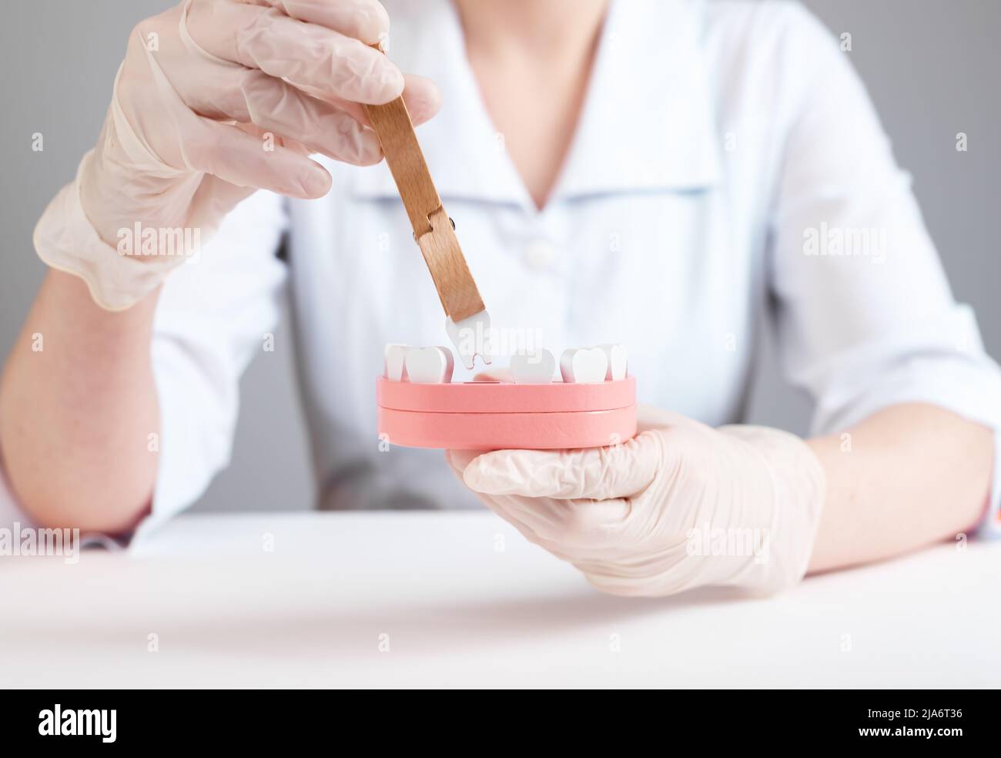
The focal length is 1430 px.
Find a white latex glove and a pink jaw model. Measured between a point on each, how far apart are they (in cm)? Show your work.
White latex glove: at (663, 504), depth ≈ 61.0 cm
Pink jaw model: at (507, 404), depth ≈ 55.9 cm
Difference across the image ≈ 7.9 cm
Depth difference = 61.0 − 55.9 = 5.1 cm
Distance = √(difference across the image² + depth difference²) = √(7.9² + 5.1²) = 9.4 cm
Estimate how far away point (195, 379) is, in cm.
81.1
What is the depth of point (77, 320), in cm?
70.8
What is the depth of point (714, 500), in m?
0.627
